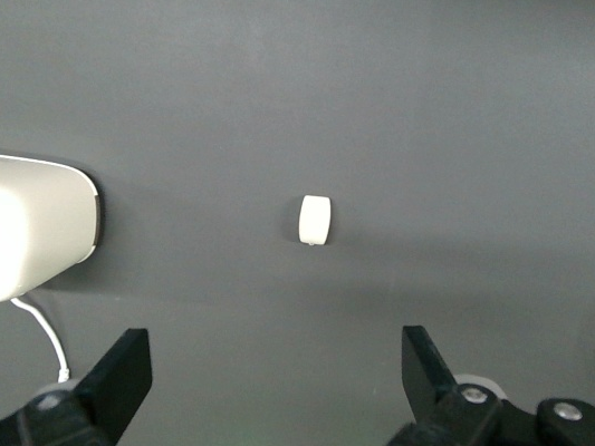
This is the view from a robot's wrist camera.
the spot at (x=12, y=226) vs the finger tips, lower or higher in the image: higher
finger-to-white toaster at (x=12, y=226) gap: 38 cm
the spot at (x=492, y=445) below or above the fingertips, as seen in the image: below
